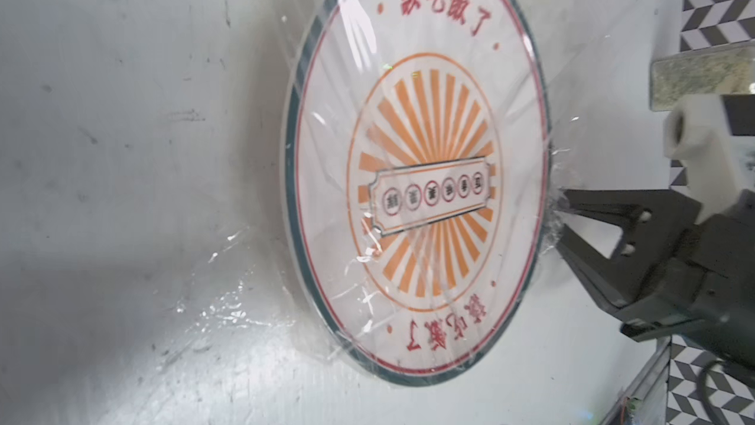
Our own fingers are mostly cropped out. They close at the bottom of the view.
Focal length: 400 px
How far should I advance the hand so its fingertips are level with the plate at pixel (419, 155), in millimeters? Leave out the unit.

115

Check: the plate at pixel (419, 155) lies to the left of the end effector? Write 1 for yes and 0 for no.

0

